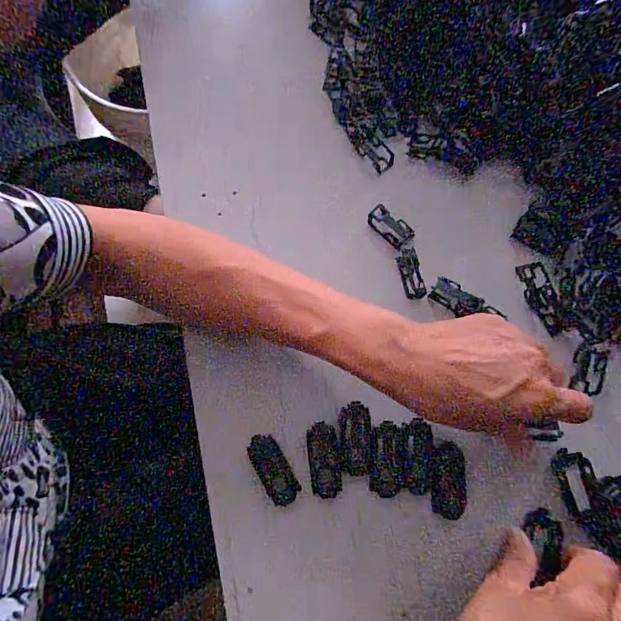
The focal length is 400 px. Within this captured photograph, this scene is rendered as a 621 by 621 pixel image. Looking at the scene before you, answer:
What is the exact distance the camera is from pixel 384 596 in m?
0.273

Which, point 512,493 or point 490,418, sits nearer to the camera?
point 490,418

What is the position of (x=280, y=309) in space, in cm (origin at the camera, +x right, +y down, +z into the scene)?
(-1.9, -0.1, 25.6)

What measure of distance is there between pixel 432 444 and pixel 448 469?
2.1 cm

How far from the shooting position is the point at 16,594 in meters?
0.227

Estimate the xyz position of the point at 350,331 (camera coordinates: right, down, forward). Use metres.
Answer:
(0.025, 0.013, 0.249)

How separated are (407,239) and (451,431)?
156mm

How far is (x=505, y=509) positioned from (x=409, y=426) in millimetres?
87

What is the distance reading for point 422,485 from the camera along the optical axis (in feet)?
0.958

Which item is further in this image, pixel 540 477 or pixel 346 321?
pixel 540 477

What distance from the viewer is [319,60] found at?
0.535 metres

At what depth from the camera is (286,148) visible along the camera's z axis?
692 millimetres

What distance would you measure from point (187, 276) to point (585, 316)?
30.9cm

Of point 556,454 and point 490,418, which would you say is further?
point 556,454

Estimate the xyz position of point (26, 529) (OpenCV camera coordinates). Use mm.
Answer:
(-172, 133, 244)

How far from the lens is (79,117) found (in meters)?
0.701

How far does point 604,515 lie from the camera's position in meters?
0.283

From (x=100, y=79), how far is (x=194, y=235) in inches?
30.54

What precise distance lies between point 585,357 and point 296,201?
562 mm

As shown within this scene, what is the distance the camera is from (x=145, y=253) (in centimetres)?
25.7

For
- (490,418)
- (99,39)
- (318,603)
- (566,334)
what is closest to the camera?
(490,418)

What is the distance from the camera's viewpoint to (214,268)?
0.262 meters

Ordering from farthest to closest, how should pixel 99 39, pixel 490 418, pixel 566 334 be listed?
pixel 99 39, pixel 566 334, pixel 490 418
